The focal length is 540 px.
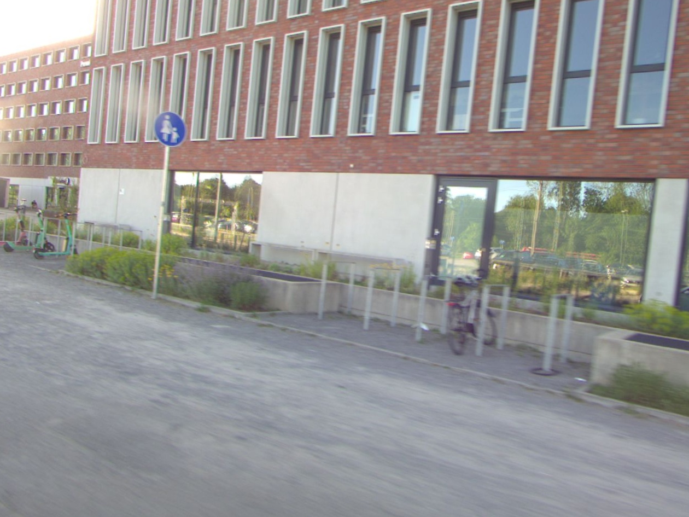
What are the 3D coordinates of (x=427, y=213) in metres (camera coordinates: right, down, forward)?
(2.04, -1.04, 13.01)

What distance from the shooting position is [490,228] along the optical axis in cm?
1217

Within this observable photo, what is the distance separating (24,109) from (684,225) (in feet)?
267

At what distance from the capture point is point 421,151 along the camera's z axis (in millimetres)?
13194

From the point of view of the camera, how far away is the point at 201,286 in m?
9.65

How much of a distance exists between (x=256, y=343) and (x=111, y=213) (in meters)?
16.9

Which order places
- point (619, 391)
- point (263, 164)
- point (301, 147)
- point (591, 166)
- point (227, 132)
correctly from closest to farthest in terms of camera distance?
point (619, 391), point (591, 166), point (301, 147), point (263, 164), point (227, 132)

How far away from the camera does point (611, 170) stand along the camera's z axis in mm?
10469

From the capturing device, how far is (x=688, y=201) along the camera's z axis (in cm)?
967

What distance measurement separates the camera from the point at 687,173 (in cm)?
961

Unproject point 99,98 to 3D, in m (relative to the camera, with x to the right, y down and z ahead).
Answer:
(-9.94, -6.28, 22.89)

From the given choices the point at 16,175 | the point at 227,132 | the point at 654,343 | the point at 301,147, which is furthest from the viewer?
the point at 16,175

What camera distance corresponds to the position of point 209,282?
9.75 metres

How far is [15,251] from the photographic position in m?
15.1

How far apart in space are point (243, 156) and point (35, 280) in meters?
8.07

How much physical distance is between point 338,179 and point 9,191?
65.0m

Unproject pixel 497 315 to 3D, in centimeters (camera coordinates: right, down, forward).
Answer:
(253, 91, 870)

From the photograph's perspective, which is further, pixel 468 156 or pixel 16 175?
pixel 16 175

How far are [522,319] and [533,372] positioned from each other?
1738mm

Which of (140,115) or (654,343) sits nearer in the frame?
(654,343)

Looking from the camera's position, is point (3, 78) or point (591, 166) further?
point (3, 78)

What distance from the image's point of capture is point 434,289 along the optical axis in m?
11.8

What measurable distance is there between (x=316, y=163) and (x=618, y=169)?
7943mm
